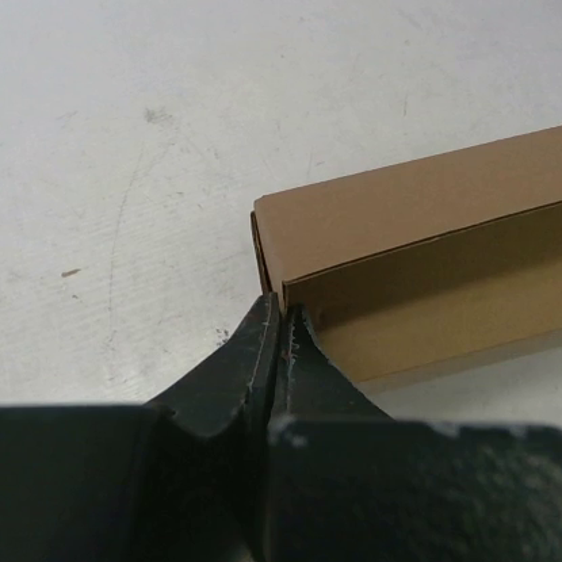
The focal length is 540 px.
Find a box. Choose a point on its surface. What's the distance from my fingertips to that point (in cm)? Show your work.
Where the fingertips would meet: pixel (282, 314), depth ≈ 14.9 cm
Box: pixel (452, 256), depth ≈ 16.6 cm
Ahead = object depth − fingertip depth = 16.6 − 14.9 = 1.7 cm
Right of the fingertips ≈ 5.3 cm
Down from the fingertips ≈ -1.6 cm
Total distance = √(ahead² + right² + down²) = √(1.7² + 5.3² + (-1.6)²) = 5.8 cm
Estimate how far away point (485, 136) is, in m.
0.393
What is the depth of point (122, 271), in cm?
35.4
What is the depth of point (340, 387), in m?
0.087
